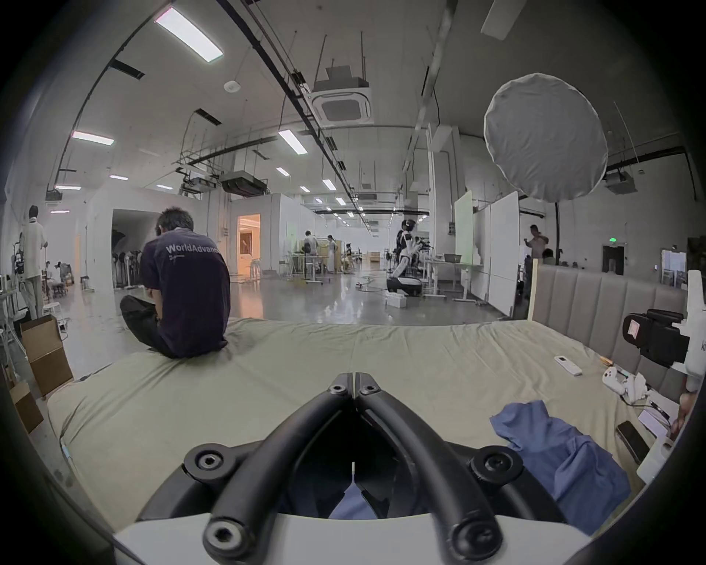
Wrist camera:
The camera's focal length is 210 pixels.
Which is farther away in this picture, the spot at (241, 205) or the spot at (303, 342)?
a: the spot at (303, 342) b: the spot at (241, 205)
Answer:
b
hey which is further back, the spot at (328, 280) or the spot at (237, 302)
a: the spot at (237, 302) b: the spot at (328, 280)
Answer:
b
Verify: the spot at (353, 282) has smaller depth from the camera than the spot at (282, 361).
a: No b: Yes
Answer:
a
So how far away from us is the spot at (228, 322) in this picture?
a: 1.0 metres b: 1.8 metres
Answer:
a
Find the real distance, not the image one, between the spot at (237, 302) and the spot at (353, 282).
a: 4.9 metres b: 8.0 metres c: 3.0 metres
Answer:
c
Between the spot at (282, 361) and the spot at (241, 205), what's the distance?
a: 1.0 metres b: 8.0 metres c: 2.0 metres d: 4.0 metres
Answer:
b
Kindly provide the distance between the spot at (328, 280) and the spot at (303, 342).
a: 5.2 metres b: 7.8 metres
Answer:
a
